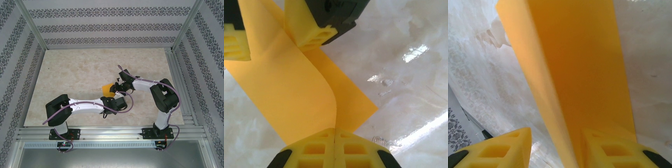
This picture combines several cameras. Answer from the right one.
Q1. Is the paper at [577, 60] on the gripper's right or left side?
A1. right

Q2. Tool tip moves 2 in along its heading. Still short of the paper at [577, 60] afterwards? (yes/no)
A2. No.

